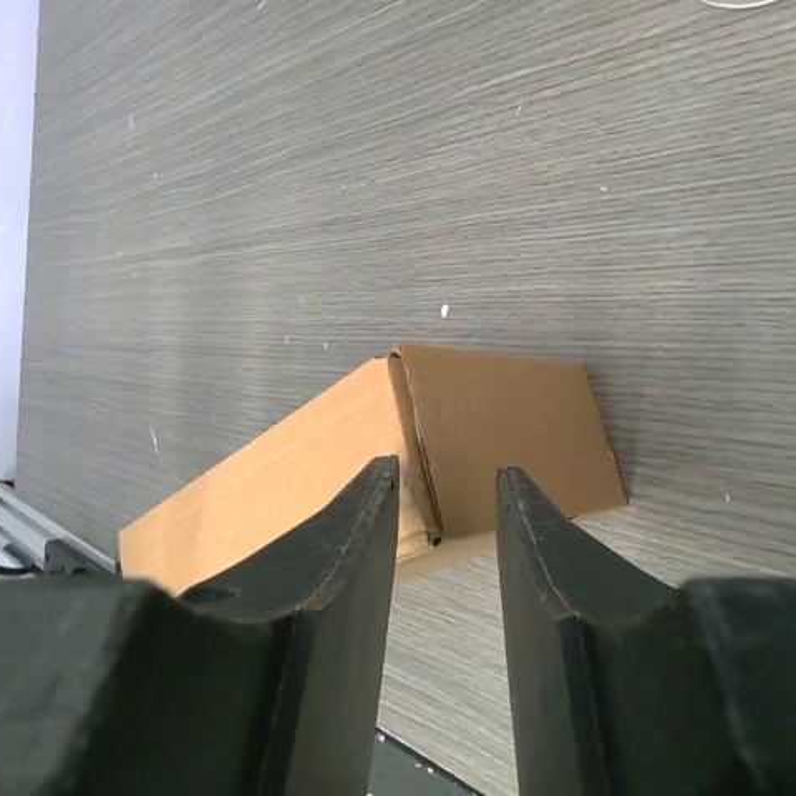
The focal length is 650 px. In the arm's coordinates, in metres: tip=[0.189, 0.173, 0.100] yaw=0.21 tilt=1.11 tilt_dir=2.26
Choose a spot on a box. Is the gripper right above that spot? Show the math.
Box: at (460, 413)
Where the gripper would land: (446, 475)
Offset right in the image ≈ -0.007 m (measured parallel to the ground, though from here the point appears right of the landing spot)
Offset up in the image ≈ 0.015 m
Image right, in the arm's axes = (cos(yaw), sin(yaw)) = (cos(0.21), sin(0.21)) = (0.978, 0.208)
Image up, in the arm's axes = (-sin(yaw), cos(yaw)) = (-0.208, 0.978)
Move = offset right × image right + offset up × image up = -0.007 × (0.978, 0.208) + 0.015 × (-0.208, 0.978) = (-0.010, 0.013) m
Target = tip + move = (0.189, 0.173) + (-0.010, 0.013) = (0.179, 0.186) m
Length of the move = √((-0.010)² + 0.013²) = 0.016 m
Lined up (within 0.02 m)? 0.016 < 0.02, so yes
